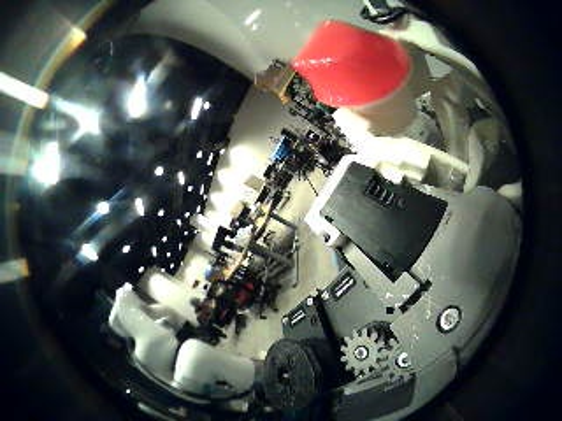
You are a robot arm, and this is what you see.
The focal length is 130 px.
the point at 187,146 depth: 3664 mm
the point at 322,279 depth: 1294 mm
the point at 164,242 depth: 4648 mm
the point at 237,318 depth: 2337 mm
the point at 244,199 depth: 6183 mm
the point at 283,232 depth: 3041 mm
